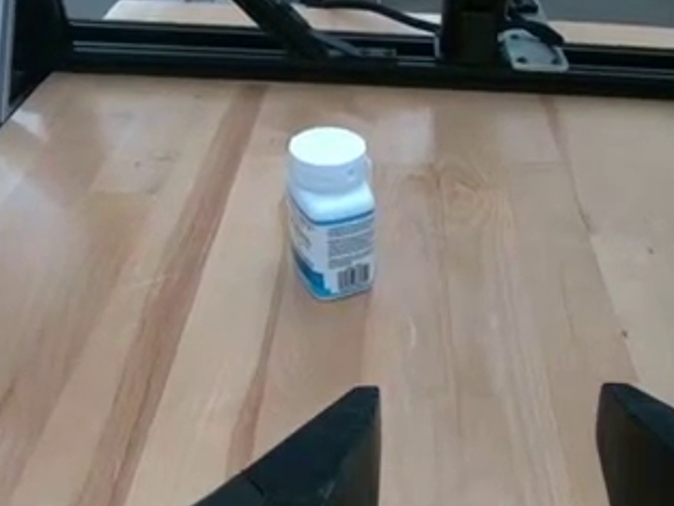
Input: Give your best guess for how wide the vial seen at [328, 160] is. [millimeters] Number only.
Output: 43
